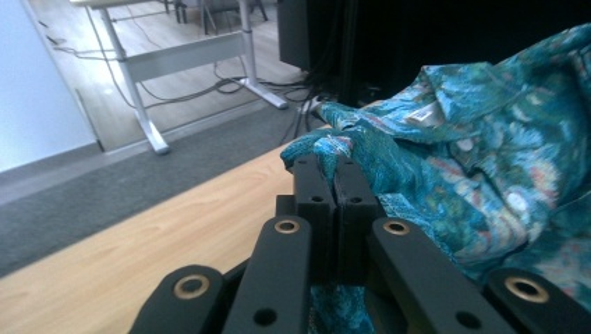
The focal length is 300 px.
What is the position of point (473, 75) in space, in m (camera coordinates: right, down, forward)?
(0.131, -0.066, 0.218)

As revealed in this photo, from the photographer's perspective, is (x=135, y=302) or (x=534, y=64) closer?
(x=534, y=64)

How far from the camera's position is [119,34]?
301.3cm

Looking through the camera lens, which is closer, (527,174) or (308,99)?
(527,174)

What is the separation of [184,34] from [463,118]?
329.7cm

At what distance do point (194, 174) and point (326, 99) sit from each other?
939mm

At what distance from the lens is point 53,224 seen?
120.0cm

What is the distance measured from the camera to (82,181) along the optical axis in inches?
54.98

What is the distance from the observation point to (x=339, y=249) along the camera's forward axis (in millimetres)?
81

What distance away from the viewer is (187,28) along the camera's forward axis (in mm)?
3124

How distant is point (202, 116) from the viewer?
72.47 inches

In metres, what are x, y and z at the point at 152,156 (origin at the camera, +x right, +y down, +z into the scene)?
(-0.722, -0.051, 1.536)

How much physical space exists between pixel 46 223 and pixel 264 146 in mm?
979

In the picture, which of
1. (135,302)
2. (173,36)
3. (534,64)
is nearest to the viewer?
(534,64)

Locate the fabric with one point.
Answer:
(328,149)

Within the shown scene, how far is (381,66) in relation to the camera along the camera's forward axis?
159.2cm

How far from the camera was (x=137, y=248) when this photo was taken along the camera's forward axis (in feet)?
1.20

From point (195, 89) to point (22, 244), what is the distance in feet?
4.37
